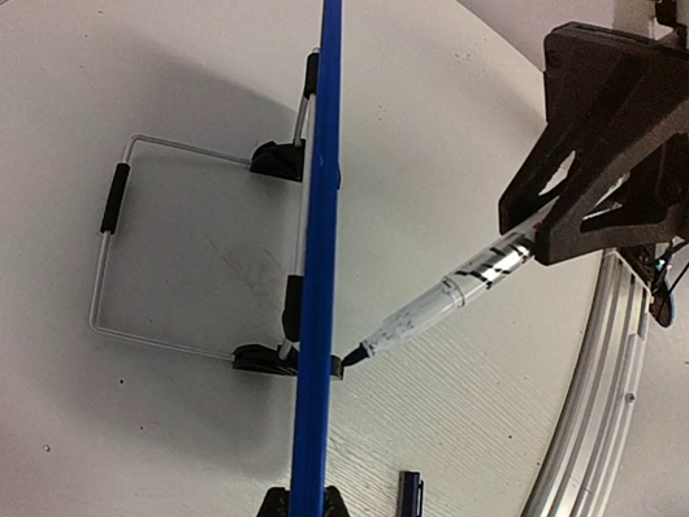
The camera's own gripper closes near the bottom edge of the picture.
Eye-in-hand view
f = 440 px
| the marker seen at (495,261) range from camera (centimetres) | 11.4 |
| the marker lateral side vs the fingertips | right |
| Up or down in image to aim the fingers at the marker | up |
